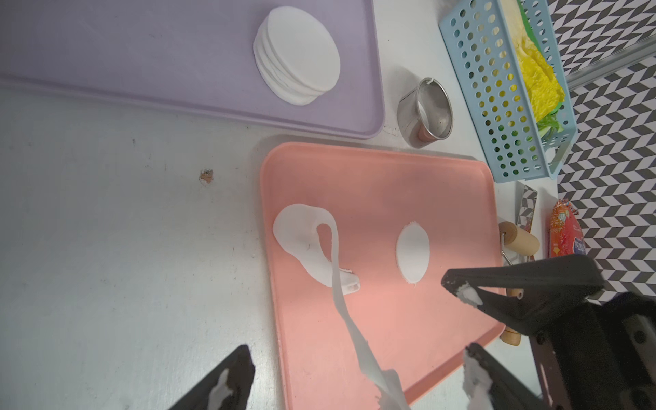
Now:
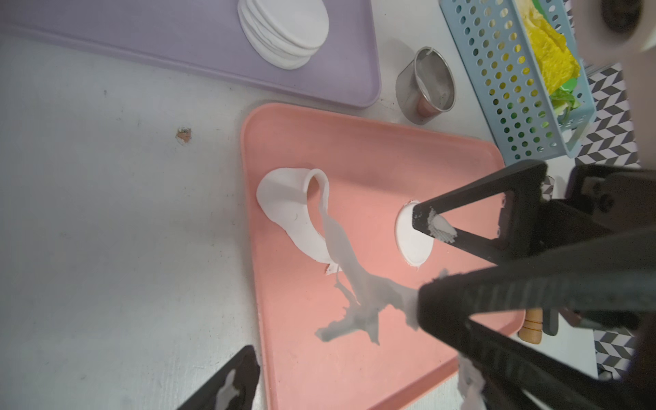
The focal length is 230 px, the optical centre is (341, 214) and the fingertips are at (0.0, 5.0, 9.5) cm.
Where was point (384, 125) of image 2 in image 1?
[387, 154]
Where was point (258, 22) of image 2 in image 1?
[276, 67]
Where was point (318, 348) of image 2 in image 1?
[328, 364]
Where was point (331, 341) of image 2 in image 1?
[340, 357]
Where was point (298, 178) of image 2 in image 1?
[310, 212]
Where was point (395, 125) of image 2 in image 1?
[396, 153]
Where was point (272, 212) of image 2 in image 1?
[287, 244]
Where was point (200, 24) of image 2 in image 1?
[218, 66]
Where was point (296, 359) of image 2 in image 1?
[309, 376]
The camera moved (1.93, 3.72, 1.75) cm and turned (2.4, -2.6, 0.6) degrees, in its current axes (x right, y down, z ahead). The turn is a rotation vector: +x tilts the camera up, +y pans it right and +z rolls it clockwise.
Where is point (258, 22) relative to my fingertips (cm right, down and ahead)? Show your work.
Same point in image 1: (276, 67)
Lens distortion: small
With the camera's turn undone = (276, 67) rotated by (-2.4, 2.6, -0.6) degrees = (287, 82)
Shift in y = 82 - 22 = 60 px
Pixels from centre = 82 - 214 = -132 px
Depth = (focal length · move down - pixels from centre · move ahead) / shift = (230 · 3.72 - (-132) · 1.75) / 60 = (855.6 - (-231)) / 60 = 1086.6 / 60 = 18.1 cm
Right of the camera ≈ -6.6 cm
Down from the camera ≈ -14.2 cm
Offset = (right, down, depth) - fingertips = (-6.6, -14.2, 18.1) - (0.0, 5.0, 9.5) = (-6.6, -19.2, 8.6) cm
Between the fingers? no
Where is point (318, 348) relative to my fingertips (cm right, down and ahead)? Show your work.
Same point in image 1: (328, 364)
Lens distortion: small, but non-square pixels can throw off triangulation
Depth by eye ≈ 20.5 cm
Right of the camera ≈ -2.1 cm
Down from the camera ≈ 11.2 cm
Offset = (right, down, depth) - fingertips = (-2.1, 11.2, 20.5) - (0.0, 5.0, 9.5) = (-2.1, 6.2, 11.0) cm
Between the fingers? no
